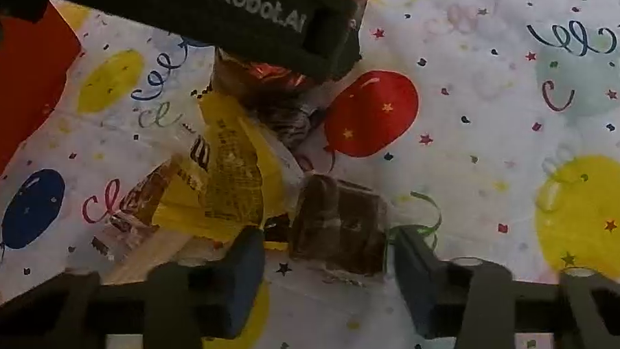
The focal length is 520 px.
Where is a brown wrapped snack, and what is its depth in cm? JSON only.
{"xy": [341, 224], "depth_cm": 14.9}
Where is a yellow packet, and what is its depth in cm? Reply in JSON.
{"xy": [231, 171], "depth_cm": 16.5}
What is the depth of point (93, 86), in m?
0.252
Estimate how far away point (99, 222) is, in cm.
20.3
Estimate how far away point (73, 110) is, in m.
0.246
